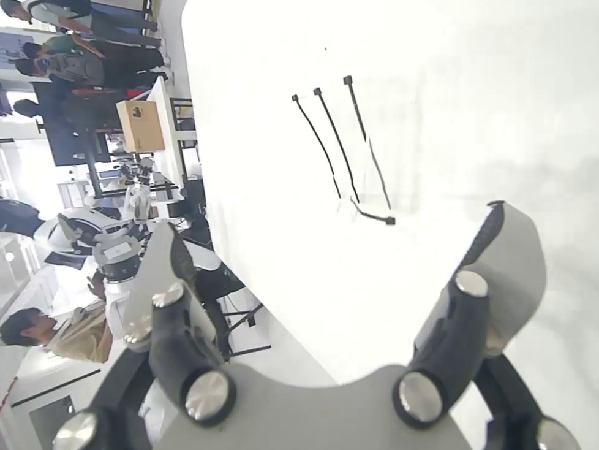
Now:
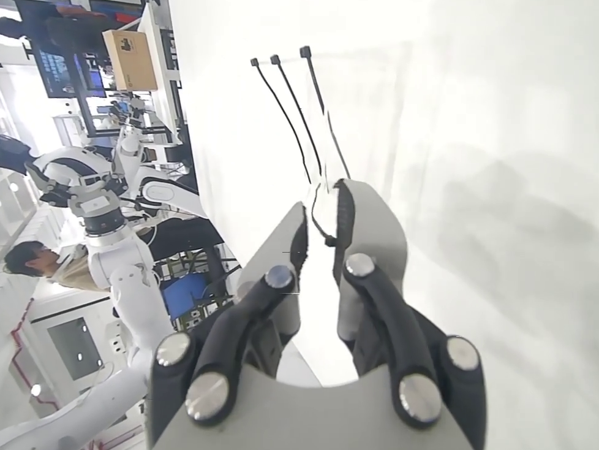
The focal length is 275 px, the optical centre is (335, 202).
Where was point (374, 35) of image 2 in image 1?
[406, 70]
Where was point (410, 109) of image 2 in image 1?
[442, 120]
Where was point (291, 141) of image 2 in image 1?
[325, 168]
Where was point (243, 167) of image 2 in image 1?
[268, 203]
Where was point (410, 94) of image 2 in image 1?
[441, 109]
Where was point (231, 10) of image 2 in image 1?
[262, 70]
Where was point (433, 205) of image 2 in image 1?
[471, 195]
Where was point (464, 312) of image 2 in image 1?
hidden
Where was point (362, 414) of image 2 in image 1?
on the gripper
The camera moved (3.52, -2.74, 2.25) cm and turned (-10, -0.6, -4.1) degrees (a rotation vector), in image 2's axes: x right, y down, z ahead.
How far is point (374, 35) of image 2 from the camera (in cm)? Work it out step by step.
In image 1: (406, 70)
Lens distortion: small
Corrected for the turn = (406, 70) rotated by (10, 0.6, 4.1) degrees = (429, 11)
Shift in x = 429 - 374 = 55 px
Pixels from centre = 429 - 335 = 94 px
Depth = (focal length * move right - pixels from centre * move ahead) / shift = (275 * 3.52 - 94 * 2.25) / 55 = (968 - 211.5) / 55 = 756.5 / 55 = 13.8 cm
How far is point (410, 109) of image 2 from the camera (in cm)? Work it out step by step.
In image 1: (442, 120)
Lens distortion: small
Corrected for the turn = (442, 120) rotated by (10, 0.6, 4.1) degrees = (461, 73)
Shift in x = 461 - 410 = 51 px
Pixels from centre = 461 - 335 = 126 px
Depth = (focal length * move right - pixels from centre * move ahead) / shift = (275 * 3.52 - 126 * 2.25) / 51 = (968 - 283.5) / 51 = 684.5 / 51 = 13.4 cm
